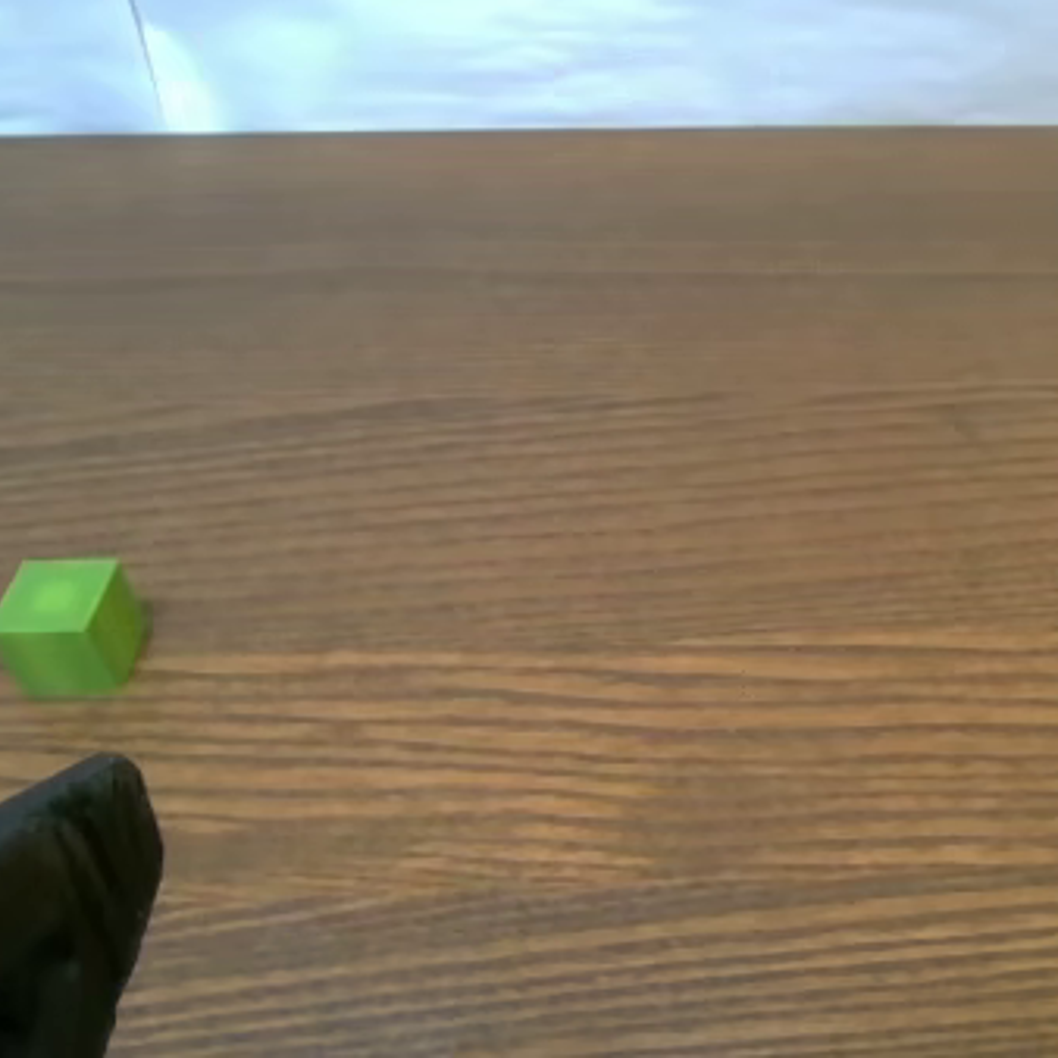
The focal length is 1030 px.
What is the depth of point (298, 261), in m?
0.462
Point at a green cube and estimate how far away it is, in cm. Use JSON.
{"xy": [67, 630], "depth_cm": 26.6}
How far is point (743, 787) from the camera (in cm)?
25.7
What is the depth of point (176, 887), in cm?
23.5
